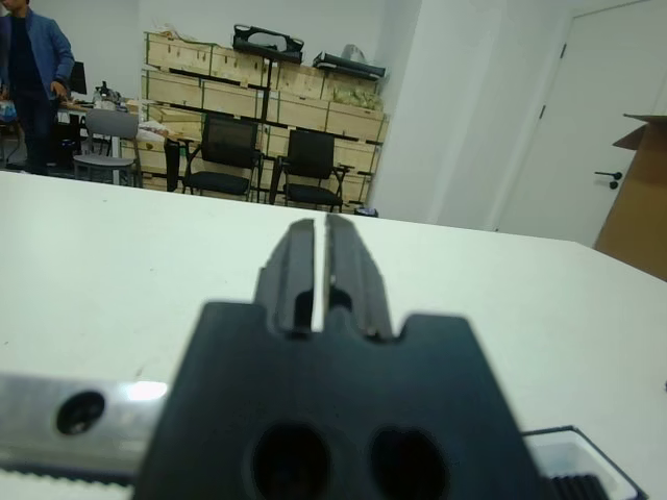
the surface at 636,143 depth beyond the surface at 131,316 ... 1.34 metres
the surface at 131,316 → the blue jacket at 48,50 length ... 2.68 metres
camera range to the surface at 109,251 ... 0.35 metres
the blue jacket at 48,50 camera distance ... 1.93 metres
